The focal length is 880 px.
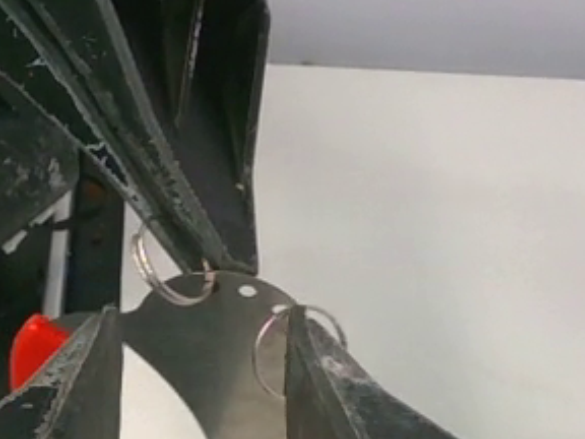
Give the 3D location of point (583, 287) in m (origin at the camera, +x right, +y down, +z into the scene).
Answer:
(0.195, 0.046, 0.611)

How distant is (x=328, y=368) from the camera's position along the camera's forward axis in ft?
0.38

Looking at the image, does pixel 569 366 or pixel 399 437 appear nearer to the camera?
pixel 399 437

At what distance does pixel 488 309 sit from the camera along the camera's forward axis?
1.919ft

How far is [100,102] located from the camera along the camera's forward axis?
0.649ft

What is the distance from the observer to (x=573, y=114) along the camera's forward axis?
0.75 meters

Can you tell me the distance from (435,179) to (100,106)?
490mm

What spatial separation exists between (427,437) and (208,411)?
109 mm

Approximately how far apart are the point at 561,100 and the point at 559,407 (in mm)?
308

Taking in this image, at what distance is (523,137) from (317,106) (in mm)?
164

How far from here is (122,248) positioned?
0.57 metres

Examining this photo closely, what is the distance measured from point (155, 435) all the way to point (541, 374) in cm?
40.4

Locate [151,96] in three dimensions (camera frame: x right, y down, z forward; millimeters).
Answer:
(-33, -28, 199)

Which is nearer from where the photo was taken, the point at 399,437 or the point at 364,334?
the point at 399,437

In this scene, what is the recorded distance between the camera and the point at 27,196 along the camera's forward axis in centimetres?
43.2

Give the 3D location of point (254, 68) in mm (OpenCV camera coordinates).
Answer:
(-10, -40, 232)

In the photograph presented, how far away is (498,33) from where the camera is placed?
0.82 meters

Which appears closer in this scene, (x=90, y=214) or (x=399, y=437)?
(x=399, y=437)

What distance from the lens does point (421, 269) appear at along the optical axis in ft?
1.97

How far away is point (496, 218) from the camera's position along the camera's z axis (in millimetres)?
645

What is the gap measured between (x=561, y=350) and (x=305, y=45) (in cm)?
37.0
